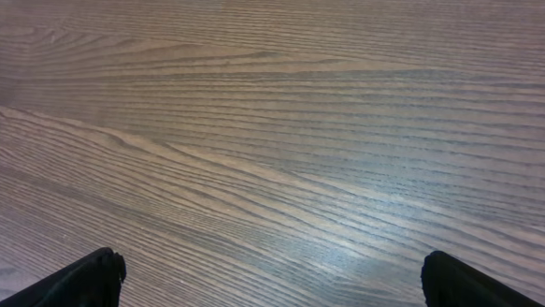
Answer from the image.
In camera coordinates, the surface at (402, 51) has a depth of 11.0 inches.
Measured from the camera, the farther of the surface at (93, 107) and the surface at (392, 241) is the surface at (93, 107).
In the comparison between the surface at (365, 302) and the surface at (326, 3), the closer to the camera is the surface at (365, 302).
